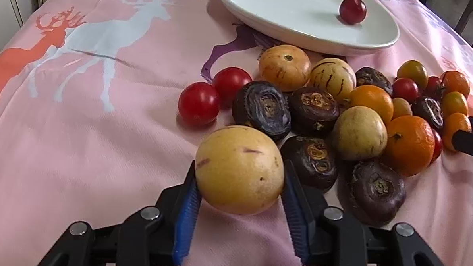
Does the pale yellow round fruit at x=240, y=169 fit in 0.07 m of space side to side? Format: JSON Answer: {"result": true}
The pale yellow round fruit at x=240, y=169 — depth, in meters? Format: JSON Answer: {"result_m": 0.092}
